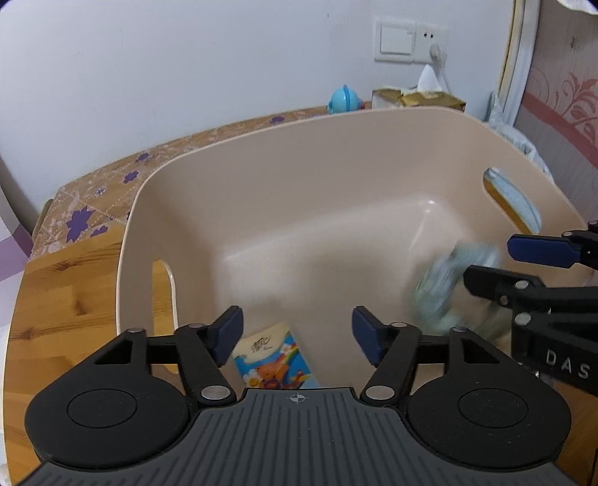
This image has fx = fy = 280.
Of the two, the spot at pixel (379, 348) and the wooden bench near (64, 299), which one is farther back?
the wooden bench near (64, 299)
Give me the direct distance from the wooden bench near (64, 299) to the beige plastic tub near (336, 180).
approx. 35.1 centimeters
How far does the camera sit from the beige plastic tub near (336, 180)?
approx. 25.0 centimeters
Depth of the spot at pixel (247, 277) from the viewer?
approx. 25.8 centimeters
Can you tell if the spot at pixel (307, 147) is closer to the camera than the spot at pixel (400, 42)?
yep
